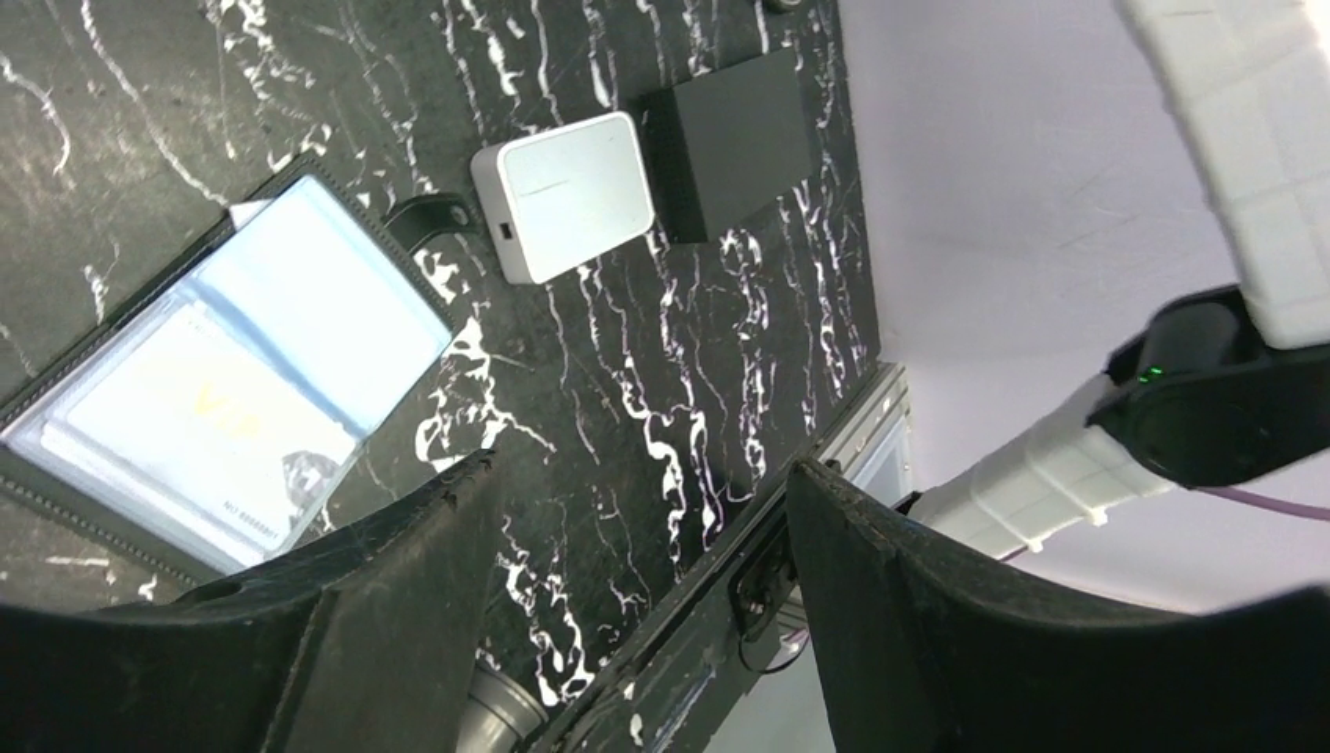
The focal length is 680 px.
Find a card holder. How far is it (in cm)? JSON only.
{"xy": [192, 427], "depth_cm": 24.1}
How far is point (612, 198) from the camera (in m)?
0.386
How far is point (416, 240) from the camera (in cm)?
31.9
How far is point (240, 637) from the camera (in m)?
0.055
